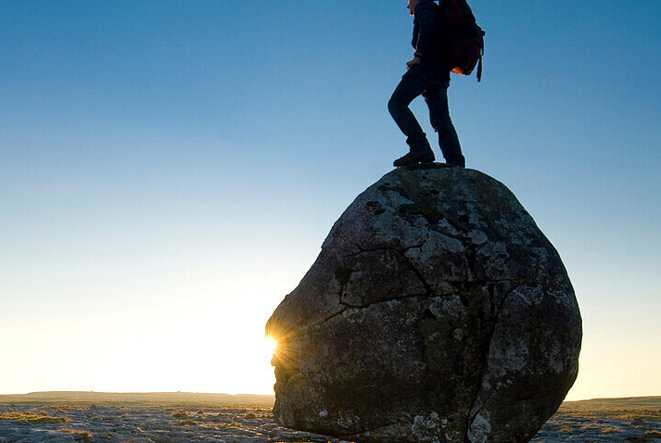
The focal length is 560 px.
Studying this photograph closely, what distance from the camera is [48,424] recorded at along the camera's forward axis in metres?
32.5

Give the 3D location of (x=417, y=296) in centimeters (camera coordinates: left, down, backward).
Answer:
(-182, 159, -1227)

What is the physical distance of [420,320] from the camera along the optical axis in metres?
12.1

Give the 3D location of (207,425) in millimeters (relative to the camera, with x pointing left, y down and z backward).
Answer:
(8696, 14347, -39339)

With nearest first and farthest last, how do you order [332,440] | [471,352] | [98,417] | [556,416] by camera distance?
[471,352] < [332,440] < [98,417] < [556,416]

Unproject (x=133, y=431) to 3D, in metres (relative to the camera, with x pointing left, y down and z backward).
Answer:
(11.37, 12.14, -31.99)

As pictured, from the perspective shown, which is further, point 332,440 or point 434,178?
point 332,440

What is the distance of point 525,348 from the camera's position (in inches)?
480

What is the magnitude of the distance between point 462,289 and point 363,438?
390 centimetres

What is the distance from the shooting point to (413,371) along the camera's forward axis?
1202 cm

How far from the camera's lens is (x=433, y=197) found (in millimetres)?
13427

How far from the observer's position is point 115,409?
64.7 meters

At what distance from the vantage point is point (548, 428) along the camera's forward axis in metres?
40.7

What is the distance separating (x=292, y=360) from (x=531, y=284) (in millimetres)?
5494

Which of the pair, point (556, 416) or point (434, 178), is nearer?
point (434, 178)

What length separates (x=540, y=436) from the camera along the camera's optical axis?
34.0 metres

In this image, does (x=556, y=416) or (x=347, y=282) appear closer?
(x=347, y=282)

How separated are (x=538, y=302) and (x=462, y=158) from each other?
4.16 meters

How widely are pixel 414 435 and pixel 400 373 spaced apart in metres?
1.38

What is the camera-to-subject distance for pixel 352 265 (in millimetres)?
12569

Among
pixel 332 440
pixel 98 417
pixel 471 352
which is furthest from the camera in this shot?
pixel 98 417

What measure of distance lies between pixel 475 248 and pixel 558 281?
2.04 metres

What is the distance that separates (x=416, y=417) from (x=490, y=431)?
1522 millimetres
